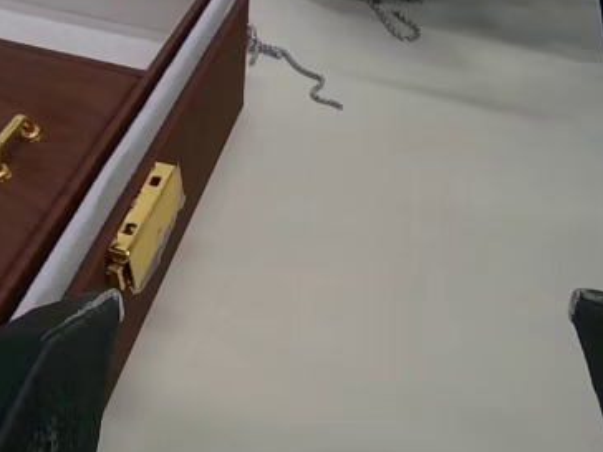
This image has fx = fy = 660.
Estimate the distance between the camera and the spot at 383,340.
20.6 cm
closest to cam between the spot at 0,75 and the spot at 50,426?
The spot at 50,426
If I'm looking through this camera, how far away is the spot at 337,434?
18.3 cm
